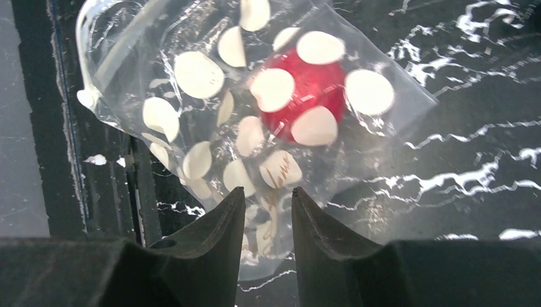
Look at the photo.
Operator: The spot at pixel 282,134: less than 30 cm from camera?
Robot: yes
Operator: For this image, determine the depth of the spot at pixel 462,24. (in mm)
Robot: 230 mm
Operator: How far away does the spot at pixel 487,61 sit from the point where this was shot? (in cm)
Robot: 22.8 cm
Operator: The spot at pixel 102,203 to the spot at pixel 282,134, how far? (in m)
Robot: 0.261 m
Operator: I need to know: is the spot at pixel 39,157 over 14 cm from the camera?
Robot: yes
